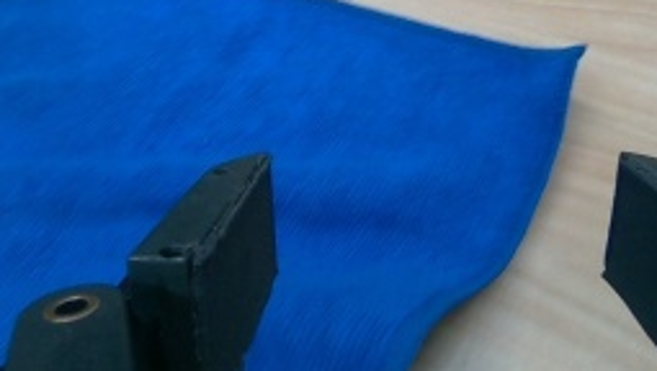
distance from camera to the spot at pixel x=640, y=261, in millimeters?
About 86 mm
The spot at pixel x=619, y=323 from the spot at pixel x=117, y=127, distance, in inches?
About 8 in
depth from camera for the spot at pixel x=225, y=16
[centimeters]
About 26 cm
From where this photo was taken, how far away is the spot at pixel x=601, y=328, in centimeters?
About 16 cm
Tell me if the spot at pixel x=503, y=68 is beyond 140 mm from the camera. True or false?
True
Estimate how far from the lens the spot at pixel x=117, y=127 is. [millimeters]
About 234 mm
